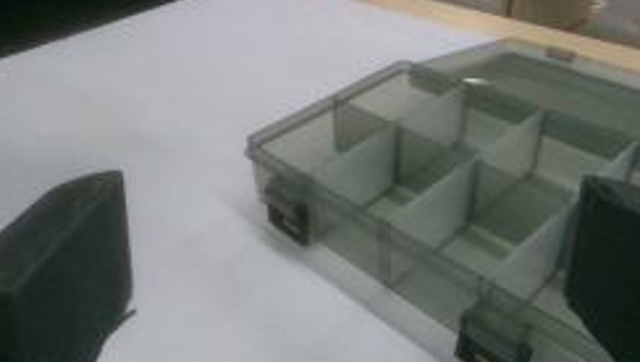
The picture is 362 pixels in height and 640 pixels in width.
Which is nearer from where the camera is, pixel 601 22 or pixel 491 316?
pixel 491 316

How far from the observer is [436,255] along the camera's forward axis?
22.0 cm

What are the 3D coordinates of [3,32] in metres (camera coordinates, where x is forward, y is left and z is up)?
(0.770, 0.443, 0.208)

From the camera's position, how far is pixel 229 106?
0.413m

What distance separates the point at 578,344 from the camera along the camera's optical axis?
0.617ft

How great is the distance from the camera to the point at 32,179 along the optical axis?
34.8cm

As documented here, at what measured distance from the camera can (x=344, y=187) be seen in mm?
290

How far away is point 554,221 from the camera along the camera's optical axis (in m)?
0.235

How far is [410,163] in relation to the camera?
0.304 m

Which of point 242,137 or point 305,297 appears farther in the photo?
point 242,137

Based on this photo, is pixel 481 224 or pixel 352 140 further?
pixel 352 140

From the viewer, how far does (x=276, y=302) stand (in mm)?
258

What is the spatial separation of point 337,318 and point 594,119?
0.225 m

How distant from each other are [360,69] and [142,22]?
0.248 metres

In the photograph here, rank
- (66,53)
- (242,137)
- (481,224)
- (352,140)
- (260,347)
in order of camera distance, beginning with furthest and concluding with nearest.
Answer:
(66,53) > (242,137) > (352,140) > (481,224) > (260,347)

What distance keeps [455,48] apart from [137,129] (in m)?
0.264

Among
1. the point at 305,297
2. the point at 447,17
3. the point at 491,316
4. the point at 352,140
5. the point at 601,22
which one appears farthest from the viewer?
the point at 601,22

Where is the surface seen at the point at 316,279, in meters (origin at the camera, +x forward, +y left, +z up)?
(0.269, 0.002, -0.046)

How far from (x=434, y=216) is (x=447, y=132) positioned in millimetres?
90

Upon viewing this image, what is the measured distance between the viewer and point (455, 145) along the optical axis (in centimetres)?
35.2

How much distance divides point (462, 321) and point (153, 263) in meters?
0.152

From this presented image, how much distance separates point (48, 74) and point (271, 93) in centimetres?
20.3

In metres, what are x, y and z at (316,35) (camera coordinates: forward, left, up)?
(0.509, 0.004, 0.131)
